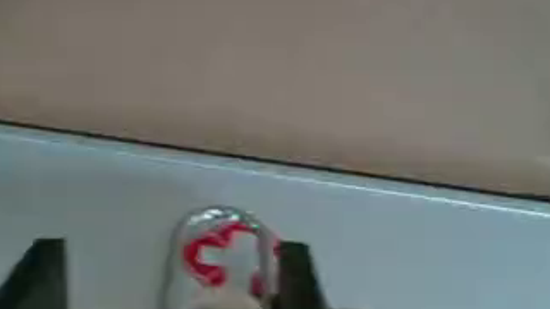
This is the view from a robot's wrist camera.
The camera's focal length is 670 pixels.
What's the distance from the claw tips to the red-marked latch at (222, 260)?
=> 2.0 cm
